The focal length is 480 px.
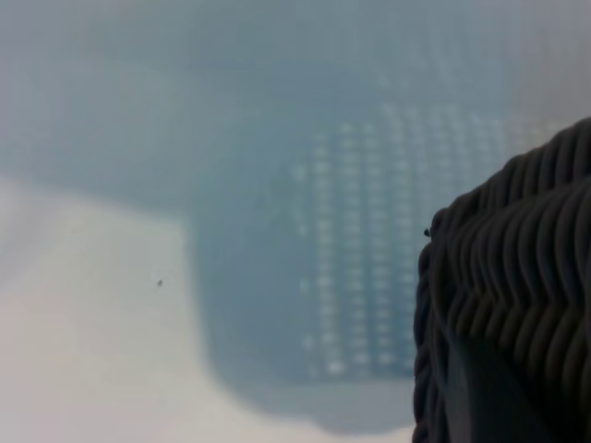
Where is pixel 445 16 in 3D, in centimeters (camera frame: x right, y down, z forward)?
(6.7, -8.9, 22.2)

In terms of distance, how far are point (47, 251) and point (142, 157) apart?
0.157ft

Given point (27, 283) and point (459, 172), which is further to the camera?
point (459, 172)

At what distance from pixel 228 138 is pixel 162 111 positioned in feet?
0.09

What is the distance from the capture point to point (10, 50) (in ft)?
0.56

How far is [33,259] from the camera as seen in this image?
0.17 metres

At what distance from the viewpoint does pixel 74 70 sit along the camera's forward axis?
0.18 m

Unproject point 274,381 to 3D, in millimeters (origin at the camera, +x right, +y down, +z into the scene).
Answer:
(-11, 72, 200)

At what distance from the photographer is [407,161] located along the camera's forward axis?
217mm

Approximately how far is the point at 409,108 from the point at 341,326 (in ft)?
0.34

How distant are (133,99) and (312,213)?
0.276 feet

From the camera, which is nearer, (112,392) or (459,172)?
(112,392)

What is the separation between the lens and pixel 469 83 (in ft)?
0.74

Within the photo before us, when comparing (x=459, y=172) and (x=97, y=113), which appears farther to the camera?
(x=459, y=172)

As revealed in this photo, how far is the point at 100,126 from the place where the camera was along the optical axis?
0.590 ft

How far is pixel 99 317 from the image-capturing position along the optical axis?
0.588 feet

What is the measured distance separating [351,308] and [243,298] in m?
0.05

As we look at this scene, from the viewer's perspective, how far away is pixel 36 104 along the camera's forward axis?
0.17 metres

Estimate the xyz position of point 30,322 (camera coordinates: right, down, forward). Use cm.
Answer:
(-9.8, 4.1, 17.3)

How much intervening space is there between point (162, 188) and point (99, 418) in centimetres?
8.9

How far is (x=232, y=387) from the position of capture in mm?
194
